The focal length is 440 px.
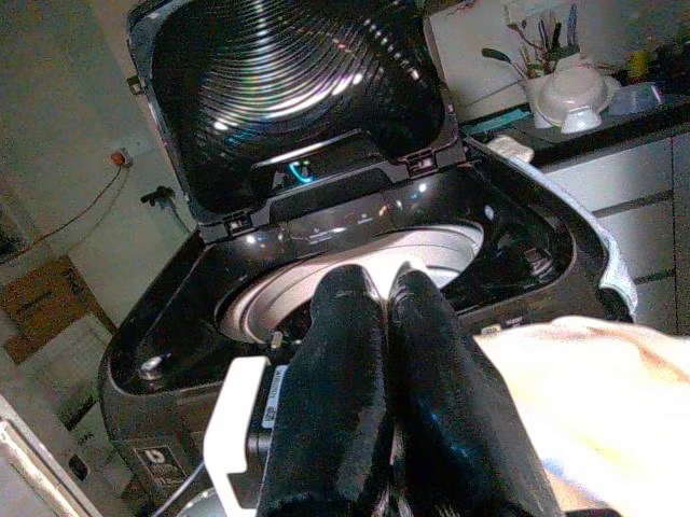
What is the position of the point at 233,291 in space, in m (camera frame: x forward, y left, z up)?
(0.773, 0.196, -0.070)

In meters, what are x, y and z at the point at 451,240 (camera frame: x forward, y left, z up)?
(0.706, -0.174, 0.018)

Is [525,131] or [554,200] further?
[525,131]

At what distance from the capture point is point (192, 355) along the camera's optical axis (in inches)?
21.80

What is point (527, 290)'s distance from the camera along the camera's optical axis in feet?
1.279

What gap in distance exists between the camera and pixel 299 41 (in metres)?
0.680

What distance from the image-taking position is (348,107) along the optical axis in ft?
2.318

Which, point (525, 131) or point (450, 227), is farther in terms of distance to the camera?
point (525, 131)

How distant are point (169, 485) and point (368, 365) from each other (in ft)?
1.695

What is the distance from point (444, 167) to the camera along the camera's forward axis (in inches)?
27.84

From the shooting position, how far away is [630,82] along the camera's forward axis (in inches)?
47.59

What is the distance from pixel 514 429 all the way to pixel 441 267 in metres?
0.671

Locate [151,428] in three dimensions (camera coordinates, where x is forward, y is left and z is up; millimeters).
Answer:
(457, 202, -186)

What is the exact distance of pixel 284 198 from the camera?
0.776 meters

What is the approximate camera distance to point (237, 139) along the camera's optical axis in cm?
73.7

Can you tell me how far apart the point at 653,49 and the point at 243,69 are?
127.2 cm

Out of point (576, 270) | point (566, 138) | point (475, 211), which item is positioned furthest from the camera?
point (566, 138)

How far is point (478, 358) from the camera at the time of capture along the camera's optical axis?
0.221 ft

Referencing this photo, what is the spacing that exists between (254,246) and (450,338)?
0.751 meters

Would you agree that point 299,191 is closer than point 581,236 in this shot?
No

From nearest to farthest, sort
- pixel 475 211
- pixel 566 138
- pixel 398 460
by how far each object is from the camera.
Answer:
pixel 398 460
pixel 475 211
pixel 566 138

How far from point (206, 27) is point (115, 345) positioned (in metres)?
0.493

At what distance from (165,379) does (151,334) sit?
0.096 metres
